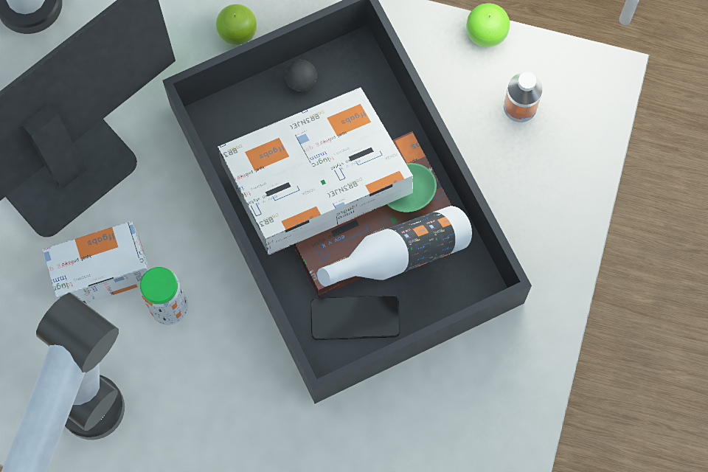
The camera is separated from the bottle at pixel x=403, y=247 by 2.50 m.
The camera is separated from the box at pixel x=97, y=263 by 2.60 m.
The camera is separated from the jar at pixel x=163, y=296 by 2.53 m.
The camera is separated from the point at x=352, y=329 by 2.66 m.
